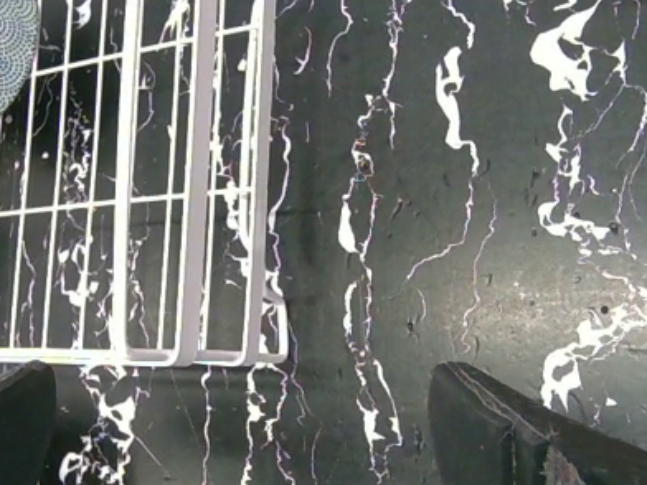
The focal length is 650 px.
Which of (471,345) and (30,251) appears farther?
(30,251)

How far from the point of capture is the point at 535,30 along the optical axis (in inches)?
12.83

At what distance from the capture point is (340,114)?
1.168ft

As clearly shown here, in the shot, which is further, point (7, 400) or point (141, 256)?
point (141, 256)

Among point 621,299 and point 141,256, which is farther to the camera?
point 141,256

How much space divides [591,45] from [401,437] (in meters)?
0.203

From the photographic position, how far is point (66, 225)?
415 millimetres

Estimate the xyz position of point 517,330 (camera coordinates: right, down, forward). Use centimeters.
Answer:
(8.9, 4.1, 30.3)

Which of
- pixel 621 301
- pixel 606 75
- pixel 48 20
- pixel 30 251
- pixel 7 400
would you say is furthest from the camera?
pixel 48 20

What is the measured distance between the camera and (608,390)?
28.4 cm

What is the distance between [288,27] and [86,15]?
0.155 metres

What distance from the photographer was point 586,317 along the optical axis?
11.54 inches

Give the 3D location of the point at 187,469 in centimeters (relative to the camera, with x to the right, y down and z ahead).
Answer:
(-7.6, 12.7, 35.1)

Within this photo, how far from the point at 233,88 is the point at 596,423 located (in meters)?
0.260

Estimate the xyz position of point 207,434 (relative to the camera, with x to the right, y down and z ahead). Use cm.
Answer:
(-6.5, 10.7, 35.1)

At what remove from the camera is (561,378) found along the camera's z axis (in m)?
0.292

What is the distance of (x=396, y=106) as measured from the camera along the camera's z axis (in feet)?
1.133

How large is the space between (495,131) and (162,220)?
0.194 m

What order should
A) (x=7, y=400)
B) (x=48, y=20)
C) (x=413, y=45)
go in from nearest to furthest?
(x=7, y=400), (x=413, y=45), (x=48, y=20)

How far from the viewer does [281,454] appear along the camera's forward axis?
13.10 inches

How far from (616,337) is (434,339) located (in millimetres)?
79

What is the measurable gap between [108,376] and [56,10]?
258 mm

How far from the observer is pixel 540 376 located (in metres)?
0.295
